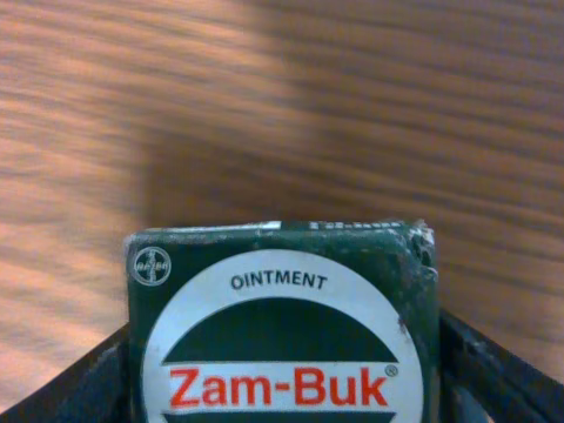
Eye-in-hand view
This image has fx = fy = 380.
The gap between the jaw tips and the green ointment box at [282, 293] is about 0.03 meters.
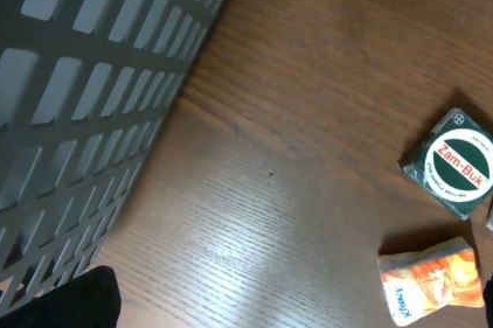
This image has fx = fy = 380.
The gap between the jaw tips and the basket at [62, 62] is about 0.11 meters.
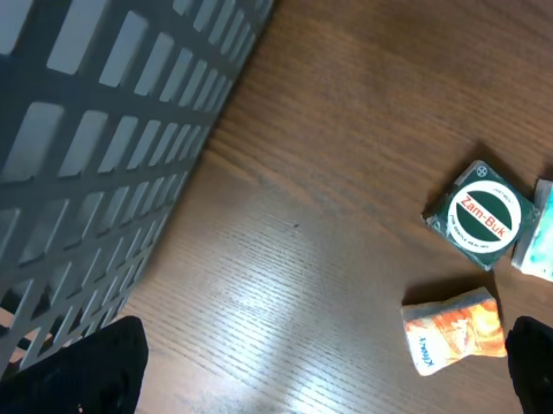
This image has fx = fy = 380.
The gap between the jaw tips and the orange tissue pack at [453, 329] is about 0.23 meters.
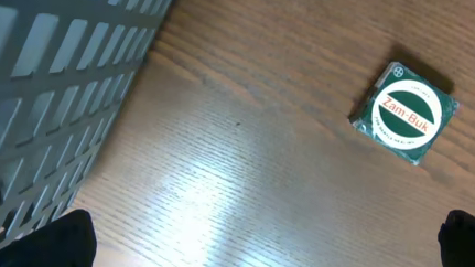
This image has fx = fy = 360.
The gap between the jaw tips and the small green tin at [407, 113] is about 0.23 meters.
